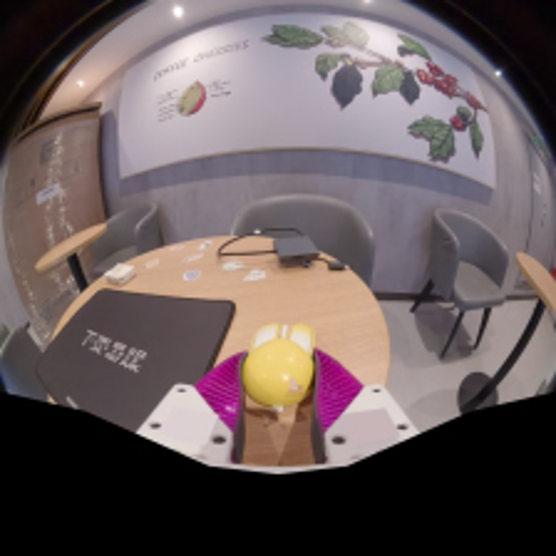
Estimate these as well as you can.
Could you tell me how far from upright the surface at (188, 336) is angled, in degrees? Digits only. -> 89
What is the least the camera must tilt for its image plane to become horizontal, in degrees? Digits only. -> 59
